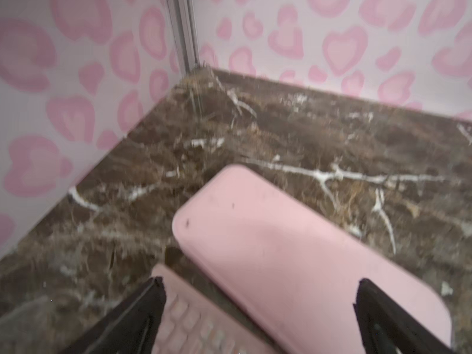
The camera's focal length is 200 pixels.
Reaching the pink calculator near (189, 321) means the fingers travel five centimetres to the left, five centimetres down and one centimetre forward.
The left/right gap between the gripper fingers and the flat pink case near (287, 260) measures two centimetres to the right.
